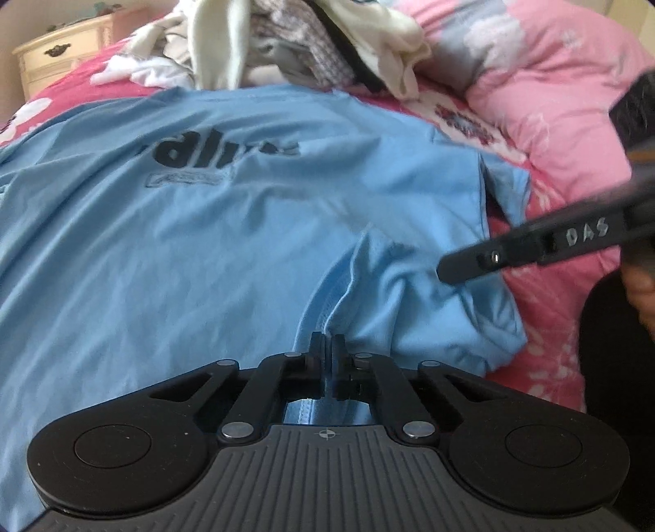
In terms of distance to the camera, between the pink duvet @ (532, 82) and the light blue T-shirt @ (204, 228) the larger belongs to the pink duvet.
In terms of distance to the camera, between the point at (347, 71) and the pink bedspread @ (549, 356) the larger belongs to the point at (347, 71).
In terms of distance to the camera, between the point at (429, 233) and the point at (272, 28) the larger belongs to the point at (272, 28).
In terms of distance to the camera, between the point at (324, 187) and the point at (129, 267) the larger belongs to the point at (324, 187).
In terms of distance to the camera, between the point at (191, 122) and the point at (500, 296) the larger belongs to the point at (191, 122).
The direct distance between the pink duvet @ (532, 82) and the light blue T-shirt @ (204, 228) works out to 55.9 centimetres.
